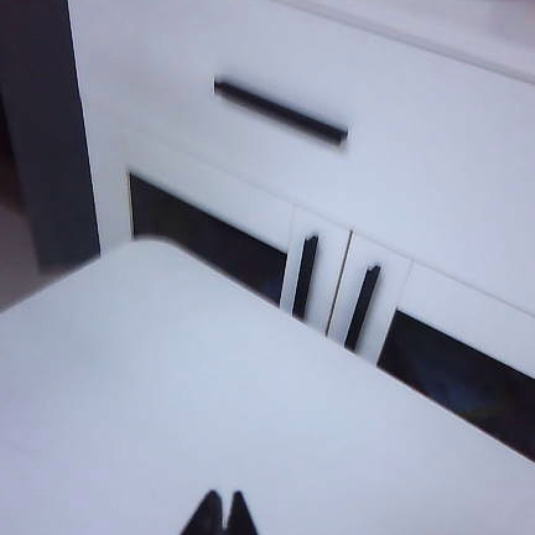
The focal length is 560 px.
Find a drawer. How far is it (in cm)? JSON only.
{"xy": [486, 175], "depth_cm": 47.3}
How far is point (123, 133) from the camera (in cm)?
71.1
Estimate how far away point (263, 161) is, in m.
0.60
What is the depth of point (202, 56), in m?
0.58
